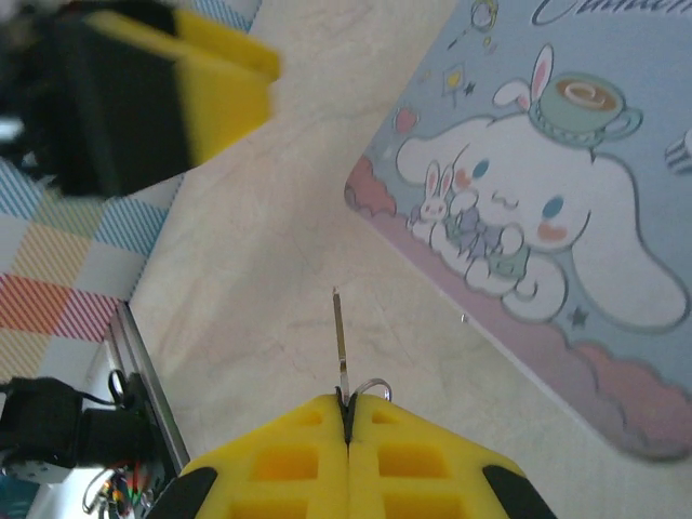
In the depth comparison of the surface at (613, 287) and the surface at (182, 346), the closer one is the surface at (613, 287).
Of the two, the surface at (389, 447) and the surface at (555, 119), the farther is the surface at (555, 119).
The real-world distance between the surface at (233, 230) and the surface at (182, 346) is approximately 15 centimeters.
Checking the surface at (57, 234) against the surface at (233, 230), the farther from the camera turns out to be the surface at (57, 234).
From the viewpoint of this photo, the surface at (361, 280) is 30 centimeters away.
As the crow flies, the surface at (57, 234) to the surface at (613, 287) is 74 centimeters.
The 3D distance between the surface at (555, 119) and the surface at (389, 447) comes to 13 centimeters.
